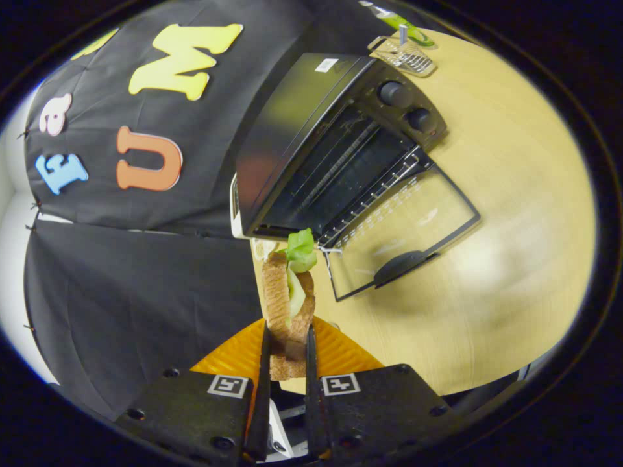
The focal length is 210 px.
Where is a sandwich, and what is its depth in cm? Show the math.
Position in the image: (283, 312)
Endpoints: (265, 304), (315, 304)
Apparent size = 315 - 265 = 50 px
Physical size ≈ 3.1 cm
Distance from the camera = focal length × physical size / apparent size = 210 × 3.1 / 50 = 13.0 cm
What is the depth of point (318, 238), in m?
0.398
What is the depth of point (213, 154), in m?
0.626
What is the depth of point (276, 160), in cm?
25.8
